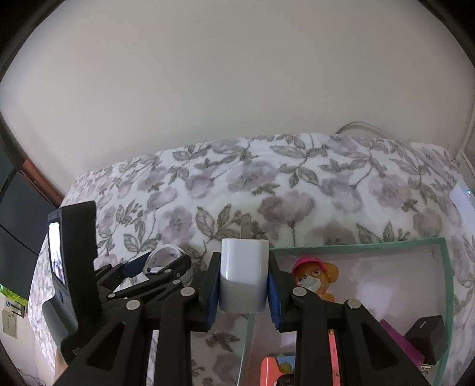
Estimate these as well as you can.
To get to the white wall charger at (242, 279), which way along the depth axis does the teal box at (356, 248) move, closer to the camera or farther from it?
closer
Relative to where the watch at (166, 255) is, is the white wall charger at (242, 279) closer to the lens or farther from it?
closer
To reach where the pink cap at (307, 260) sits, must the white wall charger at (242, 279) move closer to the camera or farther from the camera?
farther
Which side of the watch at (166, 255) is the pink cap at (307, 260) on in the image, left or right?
right
